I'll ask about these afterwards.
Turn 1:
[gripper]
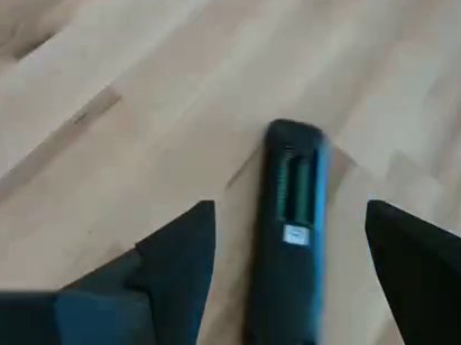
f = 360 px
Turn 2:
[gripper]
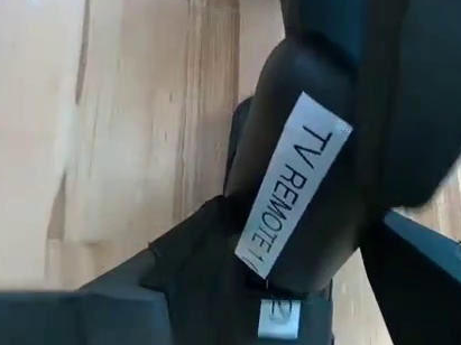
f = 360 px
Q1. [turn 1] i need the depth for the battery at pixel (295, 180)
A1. ~21.5 cm

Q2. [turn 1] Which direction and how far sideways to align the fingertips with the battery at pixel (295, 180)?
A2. 0.9 cm right

